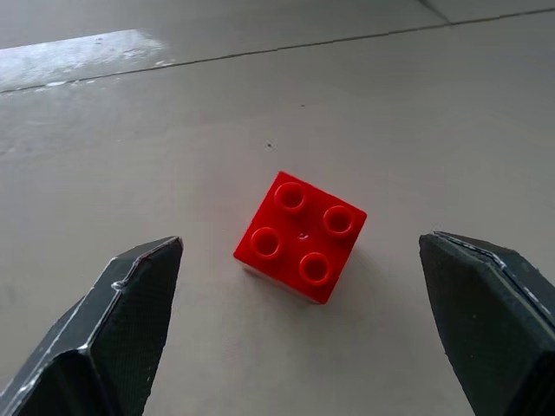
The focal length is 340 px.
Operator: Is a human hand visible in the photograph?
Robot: No, there is no human hand visible.
Operator: How far from the camera would you say the point at [349, 348] is? [centimetres] Answer in JSON.
Robot: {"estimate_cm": 11.8}
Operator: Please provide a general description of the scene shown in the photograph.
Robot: A red toy brick with four round studs on its top rests on a pale grey surface marked by dark seam lines. Two dark gripper fingers extend into view from the lower left and lower right. A bright reflection is visible on the surface at the upper left.
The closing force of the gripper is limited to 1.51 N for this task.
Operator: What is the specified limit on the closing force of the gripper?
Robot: 1.51 N
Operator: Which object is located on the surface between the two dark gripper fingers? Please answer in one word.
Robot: Brick
